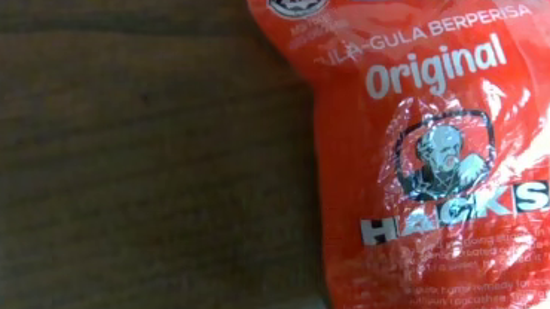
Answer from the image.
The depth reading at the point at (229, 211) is 4.1 inches.
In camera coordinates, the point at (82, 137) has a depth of 4.0 inches.
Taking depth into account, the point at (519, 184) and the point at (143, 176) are 2.9 inches apart.
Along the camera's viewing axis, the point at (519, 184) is 3.2 inches out.
